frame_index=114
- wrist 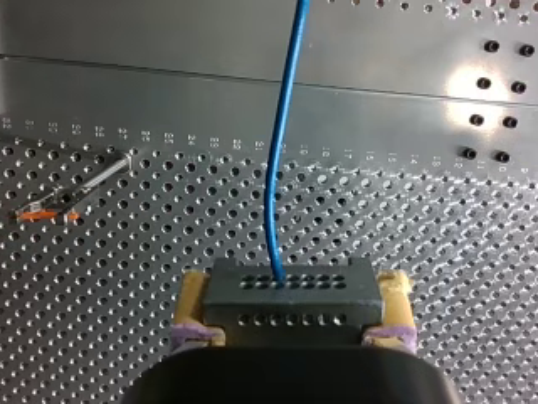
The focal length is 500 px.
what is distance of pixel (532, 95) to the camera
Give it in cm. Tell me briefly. Pixel (532, 95) lies at roughly 43.2 cm from the camera.
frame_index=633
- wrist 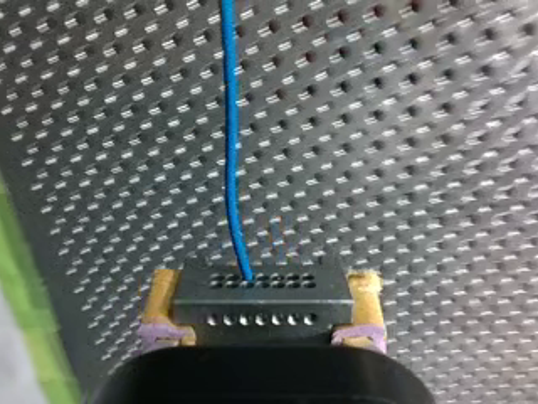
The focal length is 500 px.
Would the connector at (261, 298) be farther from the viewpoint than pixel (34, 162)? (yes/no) no
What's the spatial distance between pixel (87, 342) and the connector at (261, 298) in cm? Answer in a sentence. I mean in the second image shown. The vector from pixel (87, 342) to the connector at (261, 298) has a length of 40.3 cm.
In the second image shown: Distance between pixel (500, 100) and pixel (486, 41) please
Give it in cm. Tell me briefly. The estimated distance from pixel (486, 41) to pixel (500, 100) is 3.6 cm.
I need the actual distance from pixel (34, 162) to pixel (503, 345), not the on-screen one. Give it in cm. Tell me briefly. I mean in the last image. Going straight from pixel (34, 162) to pixel (503, 345) covers 38.4 cm.
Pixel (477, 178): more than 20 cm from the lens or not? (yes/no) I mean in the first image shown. yes
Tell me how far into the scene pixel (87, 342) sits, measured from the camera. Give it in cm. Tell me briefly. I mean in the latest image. In camera coordinates, pixel (87, 342) has a depth of 46.4 cm.
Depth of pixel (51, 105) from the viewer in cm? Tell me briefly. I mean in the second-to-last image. By my estimate, pixel (51, 105) is 44.5 cm from the camera.
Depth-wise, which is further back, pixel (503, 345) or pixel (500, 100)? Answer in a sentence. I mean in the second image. From the camera's viewpoint, the farther of pixel (503, 345) and pixel (500, 100) is pixel (503, 345).
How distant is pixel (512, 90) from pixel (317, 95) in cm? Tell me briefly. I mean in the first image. From pixel (317, 95) to pixel (512, 90) it is 16.7 cm.
